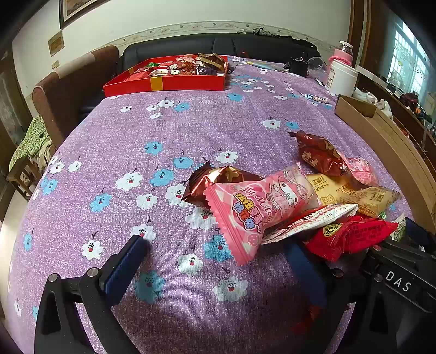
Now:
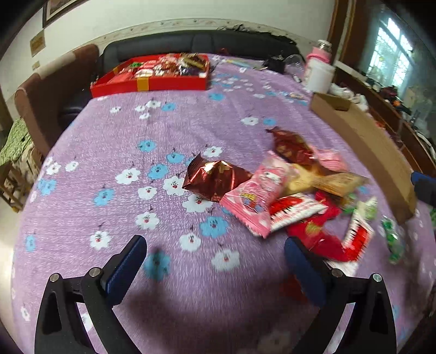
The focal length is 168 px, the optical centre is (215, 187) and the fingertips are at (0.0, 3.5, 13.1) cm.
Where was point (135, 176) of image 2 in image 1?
[136, 181]
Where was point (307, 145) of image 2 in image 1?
[336, 153]
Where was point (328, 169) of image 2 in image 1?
[359, 182]
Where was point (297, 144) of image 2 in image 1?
[325, 151]
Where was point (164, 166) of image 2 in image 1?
[170, 171]
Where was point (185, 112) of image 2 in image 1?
[200, 112]
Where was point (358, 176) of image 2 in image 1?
[389, 191]
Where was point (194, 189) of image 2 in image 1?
[196, 201]
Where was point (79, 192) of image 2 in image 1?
[78, 194]
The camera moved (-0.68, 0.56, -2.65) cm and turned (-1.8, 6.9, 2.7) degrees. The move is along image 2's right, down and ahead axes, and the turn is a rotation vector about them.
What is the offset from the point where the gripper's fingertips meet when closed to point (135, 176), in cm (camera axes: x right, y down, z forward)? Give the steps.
Same point in image 1: (136, 181)
Lens distortion: small
Without the rotation = (136, 181) rotated by (1.8, -6.9, -2.7) degrees = (109, 180)
Parallax in x = 109 - 135 = -26 px
Pixels from centre = 109 - 215 = -106 px
Depth = (focal length * move right - pixels from centre * move ahead) / parallax = (168 * (-0.68) - (-106) * (-2.65)) / (-26) = (-114.24 - 280.9) / (-26) = -395.14 / (-26) = 15.2 cm
Right of the camera ~ -7.9 cm
Down from the camera ~ -1.1 cm
Offset = (right, down, depth) - fingertips = (-7.9, -1.1, 15.2) - (0.0, 3.5, 13.1) = (-7.9, -4.6, 2.1) cm
Between the fingers? no
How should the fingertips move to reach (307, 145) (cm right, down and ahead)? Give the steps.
Same point in image 1: (336, 153)
Lens distortion: too large to triangulate
Depth ~ 16.5 cm
Right of the camera ~ 10.4 cm
Down from the camera ~ -4.7 cm
Offset = (right, down, depth) - fingertips = (10.4, -4.7, 16.5) - (0.0, 3.5, 13.1) = (10.4, -8.2, 3.4) cm
Between the fingers? no
